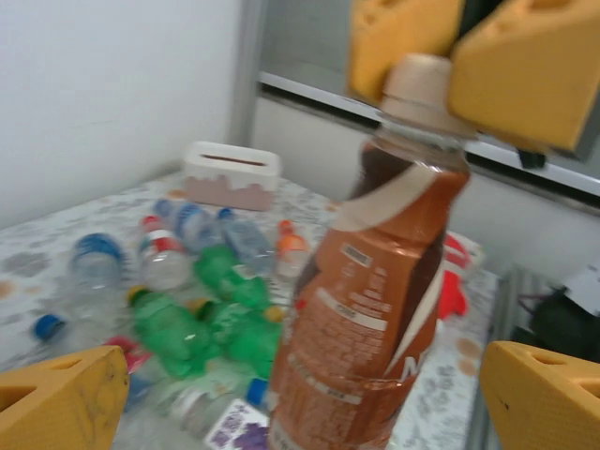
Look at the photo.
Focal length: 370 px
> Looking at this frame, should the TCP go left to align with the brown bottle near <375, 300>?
no
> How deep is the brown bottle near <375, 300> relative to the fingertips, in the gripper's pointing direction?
0.027 metres
